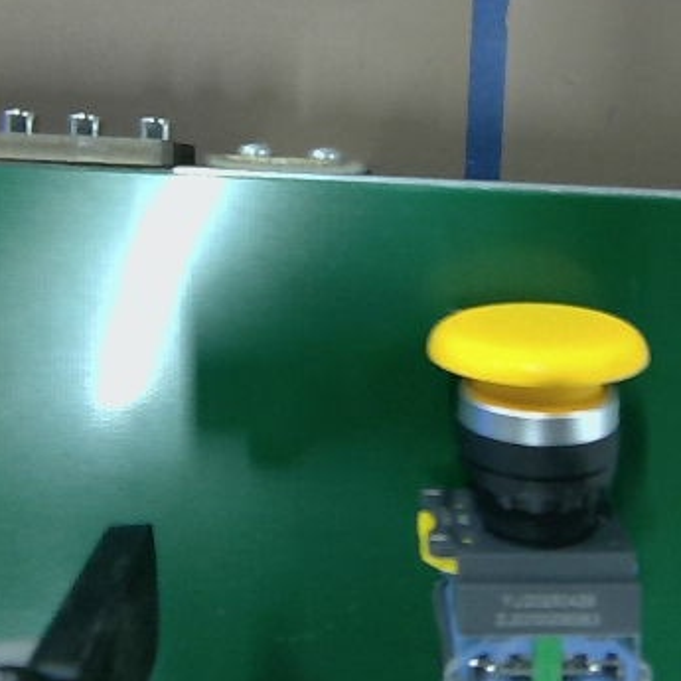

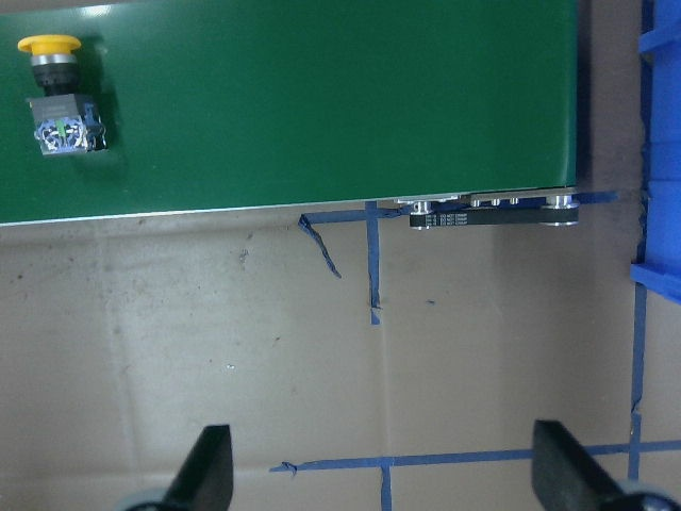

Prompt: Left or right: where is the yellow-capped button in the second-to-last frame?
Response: right

